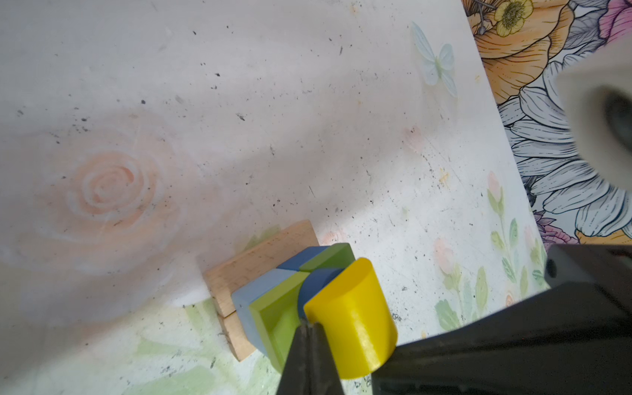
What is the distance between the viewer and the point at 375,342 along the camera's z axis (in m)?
0.093

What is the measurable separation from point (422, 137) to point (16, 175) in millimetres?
334

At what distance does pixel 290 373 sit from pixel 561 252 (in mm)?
115

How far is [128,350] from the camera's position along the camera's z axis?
0.407 feet

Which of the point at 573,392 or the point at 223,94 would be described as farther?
the point at 223,94

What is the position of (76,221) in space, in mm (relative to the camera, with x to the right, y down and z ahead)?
(-118, 11, 121)

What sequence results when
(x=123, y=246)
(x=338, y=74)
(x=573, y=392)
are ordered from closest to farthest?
(x=573, y=392), (x=123, y=246), (x=338, y=74)

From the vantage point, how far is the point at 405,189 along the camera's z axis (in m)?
0.271

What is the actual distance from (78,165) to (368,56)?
26.4 centimetres

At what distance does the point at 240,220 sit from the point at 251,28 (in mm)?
141

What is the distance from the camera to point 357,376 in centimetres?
9.4

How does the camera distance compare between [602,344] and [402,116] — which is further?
[402,116]

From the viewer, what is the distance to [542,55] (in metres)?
0.468

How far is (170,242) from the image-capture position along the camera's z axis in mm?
141

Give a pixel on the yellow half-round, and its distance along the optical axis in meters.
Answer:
(352,319), 0.091 meters

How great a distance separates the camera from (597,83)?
0.185 feet

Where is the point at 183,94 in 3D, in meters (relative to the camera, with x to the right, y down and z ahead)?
(-0.085, -0.062, 0.159)

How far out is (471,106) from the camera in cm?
40.0
